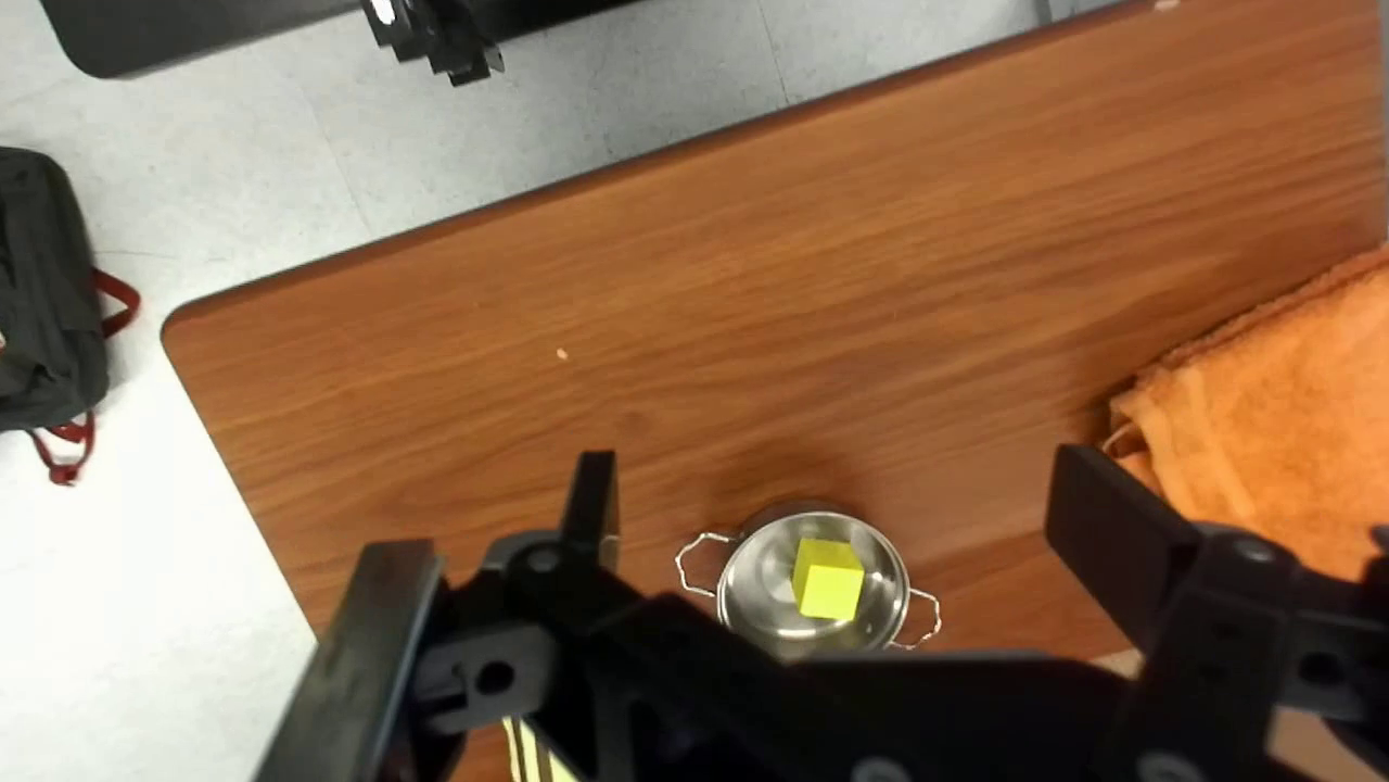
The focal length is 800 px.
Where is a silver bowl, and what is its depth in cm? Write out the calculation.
Location: (755, 583)
Endpoints: (693, 592), (905, 570)
Apparent span = √((905 - 693)² + (592 - 570)²) = 213 px
Real span ≈ 11.8 cm
Depth = focal length · real span / apparent span = 800 · 11.8 / 213 = 44.3 cm
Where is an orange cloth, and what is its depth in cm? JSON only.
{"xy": [1291, 413], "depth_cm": 39.3}
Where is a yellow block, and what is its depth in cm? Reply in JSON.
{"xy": [828, 581], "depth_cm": 42.0}
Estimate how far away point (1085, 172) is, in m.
0.39
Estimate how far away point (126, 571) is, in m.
1.31
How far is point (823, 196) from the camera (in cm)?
38.8
